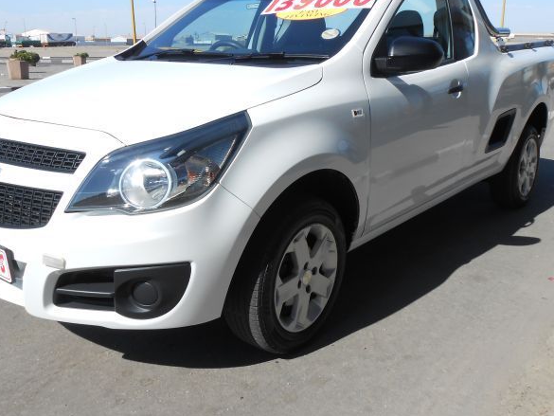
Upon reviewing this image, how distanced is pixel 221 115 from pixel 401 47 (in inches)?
44.5

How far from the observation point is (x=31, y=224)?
7.88 ft

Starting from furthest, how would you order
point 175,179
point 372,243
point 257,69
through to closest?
1. point 372,243
2. point 257,69
3. point 175,179

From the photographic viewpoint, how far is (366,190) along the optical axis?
3089 millimetres

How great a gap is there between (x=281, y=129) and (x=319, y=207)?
16.9 inches

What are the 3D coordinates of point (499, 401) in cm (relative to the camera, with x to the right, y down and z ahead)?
(92, 80, 261)

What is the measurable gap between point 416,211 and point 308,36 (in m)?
1.23

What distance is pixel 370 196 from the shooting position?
10.3ft

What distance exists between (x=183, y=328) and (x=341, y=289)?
39.4 inches

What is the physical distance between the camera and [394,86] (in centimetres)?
321

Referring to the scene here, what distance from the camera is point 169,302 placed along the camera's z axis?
2.40 m

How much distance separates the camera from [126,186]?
7.46 ft

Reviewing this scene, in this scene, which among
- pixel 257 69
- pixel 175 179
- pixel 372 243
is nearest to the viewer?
pixel 175 179

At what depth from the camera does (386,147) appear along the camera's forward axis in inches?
124

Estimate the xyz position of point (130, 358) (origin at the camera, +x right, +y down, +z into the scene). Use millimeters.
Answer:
(-687, 704, 2903)

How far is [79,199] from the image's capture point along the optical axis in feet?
7.51

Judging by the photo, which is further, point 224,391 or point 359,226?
point 359,226

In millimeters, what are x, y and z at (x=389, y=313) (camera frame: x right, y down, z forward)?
(611, 569, 3384)

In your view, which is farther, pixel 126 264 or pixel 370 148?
pixel 370 148

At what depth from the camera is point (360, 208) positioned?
309 centimetres

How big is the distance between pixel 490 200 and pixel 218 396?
3790mm

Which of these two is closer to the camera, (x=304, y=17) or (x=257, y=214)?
(x=257, y=214)

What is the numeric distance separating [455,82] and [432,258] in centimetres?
119
